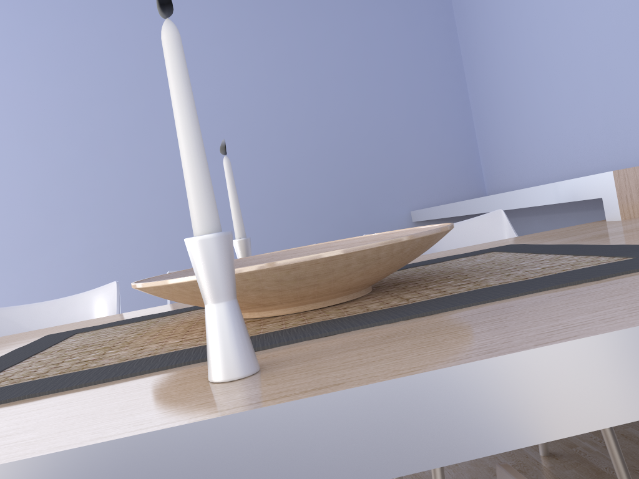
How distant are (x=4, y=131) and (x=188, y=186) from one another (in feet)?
9.69

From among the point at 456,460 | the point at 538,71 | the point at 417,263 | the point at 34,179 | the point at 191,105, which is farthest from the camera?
the point at 34,179

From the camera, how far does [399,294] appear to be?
774mm

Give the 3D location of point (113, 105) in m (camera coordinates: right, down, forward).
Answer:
(-1.11, -0.72, 2.98)

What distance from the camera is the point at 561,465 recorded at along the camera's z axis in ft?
5.46

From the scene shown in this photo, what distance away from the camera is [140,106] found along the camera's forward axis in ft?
9.84

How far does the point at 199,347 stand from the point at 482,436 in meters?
0.35

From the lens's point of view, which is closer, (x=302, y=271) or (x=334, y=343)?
(x=334, y=343)

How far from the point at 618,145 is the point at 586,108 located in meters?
0.23

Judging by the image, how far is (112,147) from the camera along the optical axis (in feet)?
9.79

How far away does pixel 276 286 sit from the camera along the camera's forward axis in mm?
666

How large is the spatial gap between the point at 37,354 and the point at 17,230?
7.88 ft

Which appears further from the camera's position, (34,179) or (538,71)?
(34,179)

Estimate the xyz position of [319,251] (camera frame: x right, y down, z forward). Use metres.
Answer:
(0.00, 0.02, 1.09)

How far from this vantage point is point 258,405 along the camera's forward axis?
1.24 ft

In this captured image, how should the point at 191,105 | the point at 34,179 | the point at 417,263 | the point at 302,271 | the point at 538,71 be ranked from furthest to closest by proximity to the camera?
the point at 34,179, the point at 538,71, the point at 417,263, the point at 302,271, the point at 191,105

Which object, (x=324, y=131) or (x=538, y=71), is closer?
(x=538, y=71)

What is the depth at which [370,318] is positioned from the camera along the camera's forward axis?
2.01ft

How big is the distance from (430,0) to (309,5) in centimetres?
69

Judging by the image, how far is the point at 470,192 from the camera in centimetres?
319

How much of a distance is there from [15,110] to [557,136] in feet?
8.86

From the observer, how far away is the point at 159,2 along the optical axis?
18.4 inches

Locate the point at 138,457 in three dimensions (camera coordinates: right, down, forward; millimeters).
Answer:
(-118, 142, 361)
